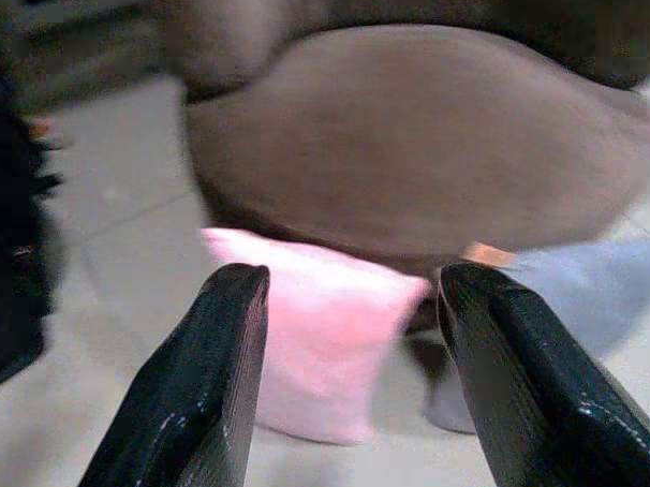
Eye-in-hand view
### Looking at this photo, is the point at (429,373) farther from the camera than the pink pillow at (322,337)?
yes

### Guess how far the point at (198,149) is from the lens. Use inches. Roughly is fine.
Its depth is about 25 in.

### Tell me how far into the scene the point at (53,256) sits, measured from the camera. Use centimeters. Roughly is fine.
92 cm or so.

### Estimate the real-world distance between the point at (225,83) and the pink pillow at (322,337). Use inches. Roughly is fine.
Around 16 in.

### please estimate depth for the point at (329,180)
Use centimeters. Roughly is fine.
55 cm.

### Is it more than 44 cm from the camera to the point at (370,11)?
yes

